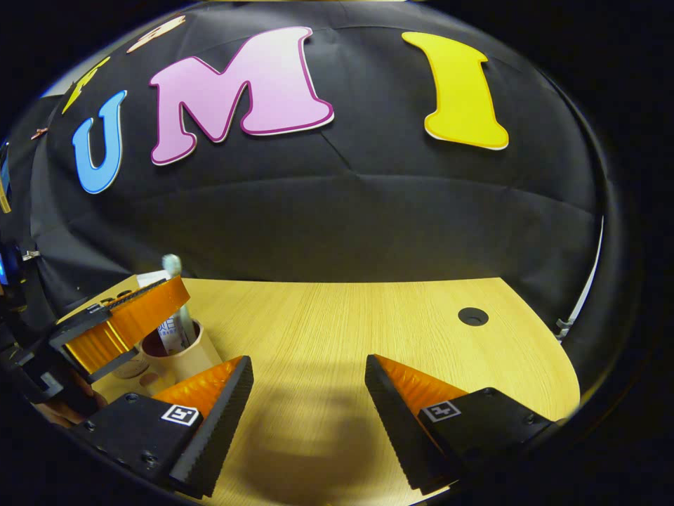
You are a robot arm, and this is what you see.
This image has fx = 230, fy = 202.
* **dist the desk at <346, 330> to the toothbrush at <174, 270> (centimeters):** 24.0
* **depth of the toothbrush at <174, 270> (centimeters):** 18.0
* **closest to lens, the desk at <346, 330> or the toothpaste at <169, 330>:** toothpaste
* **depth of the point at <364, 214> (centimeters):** 36.8
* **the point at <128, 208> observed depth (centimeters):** 37.0
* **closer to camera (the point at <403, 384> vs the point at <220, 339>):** point at <403, 384>
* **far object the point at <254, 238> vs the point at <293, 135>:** point at <254, 238>
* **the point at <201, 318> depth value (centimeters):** 34.2
